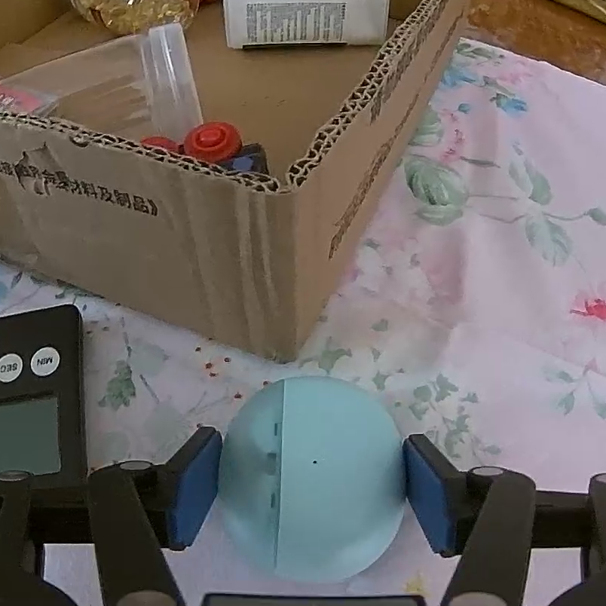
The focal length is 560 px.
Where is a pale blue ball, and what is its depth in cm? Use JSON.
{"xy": [325, 475], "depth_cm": 12.3}
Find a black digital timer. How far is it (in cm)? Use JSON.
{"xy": [11, 400], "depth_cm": 16.1}
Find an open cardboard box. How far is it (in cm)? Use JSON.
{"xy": [151, 218], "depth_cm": 13.7}
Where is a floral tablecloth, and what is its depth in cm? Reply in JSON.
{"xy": [596, 218], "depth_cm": 22.5}
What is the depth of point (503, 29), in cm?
33.0
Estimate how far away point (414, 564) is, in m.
0.144
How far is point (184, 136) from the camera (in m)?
0.182
